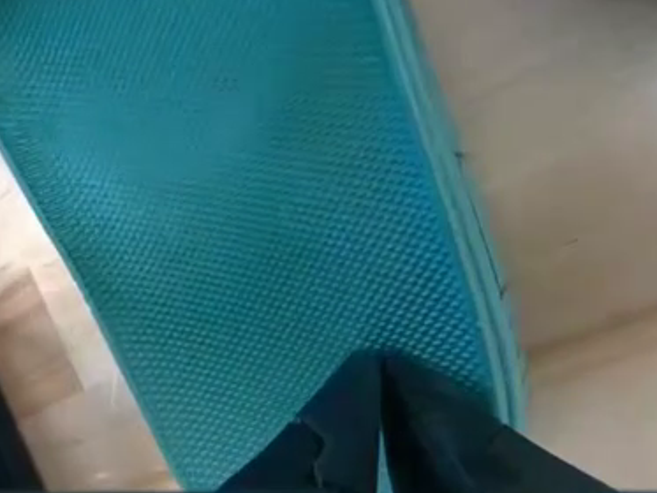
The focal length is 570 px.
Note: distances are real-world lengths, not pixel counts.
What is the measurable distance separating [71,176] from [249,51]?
0.056 m

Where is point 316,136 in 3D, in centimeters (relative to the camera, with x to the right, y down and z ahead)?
(-0.3, -2.2, 11.8)

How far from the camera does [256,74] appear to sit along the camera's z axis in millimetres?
122

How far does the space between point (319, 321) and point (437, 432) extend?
0.052 metres

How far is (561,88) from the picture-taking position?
0.349 feet

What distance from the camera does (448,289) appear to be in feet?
0.359

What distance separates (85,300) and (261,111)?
6.8cm

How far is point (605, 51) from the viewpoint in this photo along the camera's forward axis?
0.104m

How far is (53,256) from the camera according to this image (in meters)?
0.157

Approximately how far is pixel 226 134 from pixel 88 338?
0.234ft

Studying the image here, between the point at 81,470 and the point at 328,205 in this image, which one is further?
the point at 81,470

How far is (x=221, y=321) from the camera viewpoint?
130 mm

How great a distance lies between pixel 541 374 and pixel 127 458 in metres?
0.109

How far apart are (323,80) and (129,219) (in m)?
0.057

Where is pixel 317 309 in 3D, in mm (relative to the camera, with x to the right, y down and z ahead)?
(-2, 13, 120)

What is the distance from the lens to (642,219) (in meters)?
0.103

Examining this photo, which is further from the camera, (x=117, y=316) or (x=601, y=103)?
(x=117, y=316)

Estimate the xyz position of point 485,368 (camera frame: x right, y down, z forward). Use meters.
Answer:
(0.030, 0.023, 0.108)

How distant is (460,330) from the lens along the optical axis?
0.358ft

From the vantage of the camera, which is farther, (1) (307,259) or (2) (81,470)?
(2) (81,470)

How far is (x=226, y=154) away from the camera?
126mm
